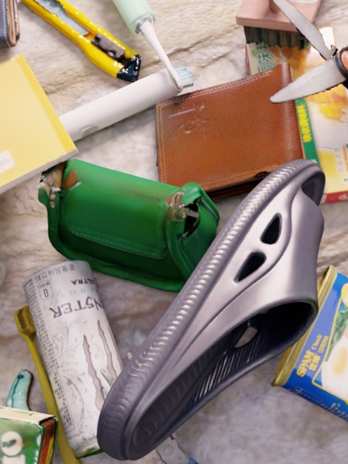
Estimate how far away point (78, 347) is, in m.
0.553
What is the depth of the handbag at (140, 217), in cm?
57.9
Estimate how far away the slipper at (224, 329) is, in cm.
52.9
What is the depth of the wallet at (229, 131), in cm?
62.1
